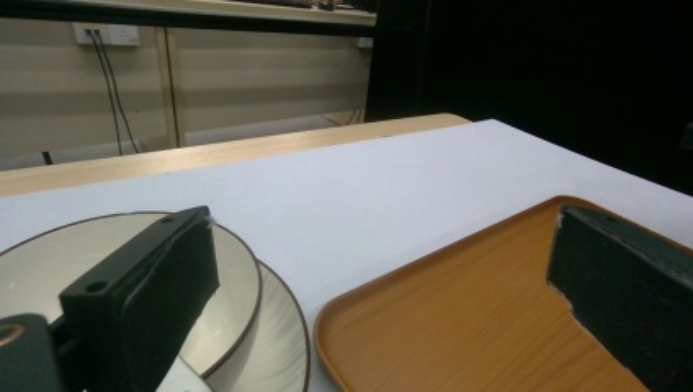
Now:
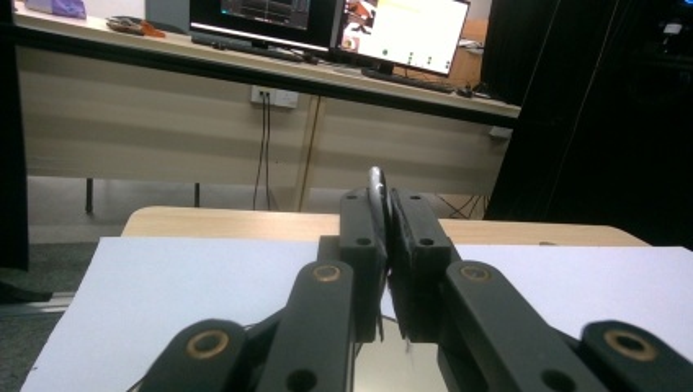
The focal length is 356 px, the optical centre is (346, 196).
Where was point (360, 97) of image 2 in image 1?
[205, 22]
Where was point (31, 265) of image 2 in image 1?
out of view
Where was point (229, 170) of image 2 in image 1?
[80, 130]
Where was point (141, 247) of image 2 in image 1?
out of view
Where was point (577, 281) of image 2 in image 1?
[401, 161]
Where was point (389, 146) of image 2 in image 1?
[259, 73]
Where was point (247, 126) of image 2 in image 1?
[84, 75]
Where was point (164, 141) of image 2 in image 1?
out of view
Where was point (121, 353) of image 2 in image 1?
out of view
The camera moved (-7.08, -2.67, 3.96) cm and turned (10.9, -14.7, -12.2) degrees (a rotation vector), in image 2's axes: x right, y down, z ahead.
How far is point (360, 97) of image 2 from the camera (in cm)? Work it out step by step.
Match in image 1: (205, 22)
Lens distortion: small
Corrected for the turn = (205, 22) rotated by (-10.9, 14.7, 12.2) degrees = (336, 93)
Parallax in x = 336 − 360 = -24 px
Pixels from centre = 336 − 346 = -10 px
Depth = (focal length × move right − pixels from centre × move ahead) ÷ parallax = (356 × (-7.08) − (-10) × 3.96) ÷ (-24) = (-2520.48 − (-39.6)) ÷ (-24) = -2480.88 ÷ (-24) = 103.4 cm
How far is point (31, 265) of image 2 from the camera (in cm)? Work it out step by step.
Match in image 1: out of view, so can't triangulate
Estimated depth ≈ 108.5 cm
